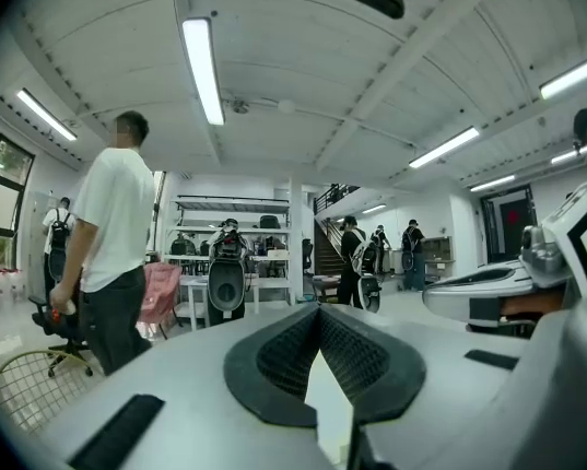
Please tell me the depth of the spot at (x=461, y=213) as seen from the camera.
Answer: Roughly 3.07 m
how far away is the spot at (x=187, y=147) from the spot at (x=418, y=110)
Answer: Roughly 3.66 m
Estimate the depth separation of the spot at (x=457, y=227) relative to the spot at (x=187, y=147).
Answer: Roughly 0.44 m
What's the z-distance of the spot at (x=418, y=110) from the camera?
Answer: Roughly 1.44 m
Is it more than 0.9 m from the camera to the spot at (x=237, y=91)? Reply YES or NO.
Answer: YES
What's the depth of the spot at (x=461, y=148) in this frame?
Answer: Roughly 1.84 m
